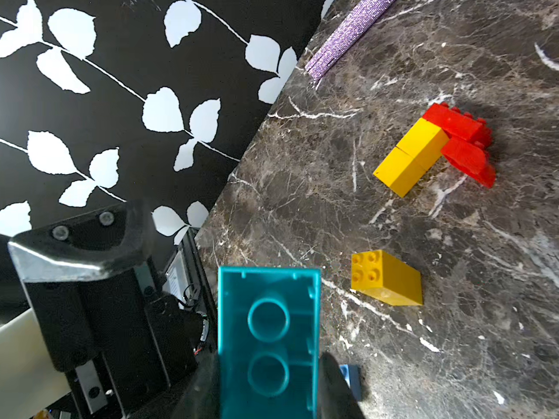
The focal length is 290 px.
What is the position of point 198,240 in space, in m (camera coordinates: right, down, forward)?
(-0.210, 0.074, 0.735)

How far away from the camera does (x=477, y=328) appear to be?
0.864 ft

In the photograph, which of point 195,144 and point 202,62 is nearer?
point 202,62

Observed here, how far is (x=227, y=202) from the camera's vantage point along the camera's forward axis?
2.263 ft

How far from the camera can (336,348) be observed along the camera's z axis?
35.3 cm

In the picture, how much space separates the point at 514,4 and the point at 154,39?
0.590 m

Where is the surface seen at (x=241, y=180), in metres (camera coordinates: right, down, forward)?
(-0.090, -0.063, 0.674)

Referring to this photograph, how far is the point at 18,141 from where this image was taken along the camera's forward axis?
0.561 meters

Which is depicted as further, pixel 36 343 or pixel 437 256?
pixel 437 256

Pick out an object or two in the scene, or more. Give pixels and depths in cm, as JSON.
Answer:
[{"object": "teal brick", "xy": [268, 349], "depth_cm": 9.2}, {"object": "loose yellow brick", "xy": [387, 277], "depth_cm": 26.3}]

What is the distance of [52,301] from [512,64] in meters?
0.443

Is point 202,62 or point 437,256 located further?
point 202,62

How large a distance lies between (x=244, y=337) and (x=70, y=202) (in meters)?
0.741

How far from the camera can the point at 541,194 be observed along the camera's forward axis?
0.863 ft

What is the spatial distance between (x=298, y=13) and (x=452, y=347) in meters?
0.693

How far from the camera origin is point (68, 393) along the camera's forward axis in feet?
0.514

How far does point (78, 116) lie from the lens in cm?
58.7

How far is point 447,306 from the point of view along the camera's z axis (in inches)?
11.26
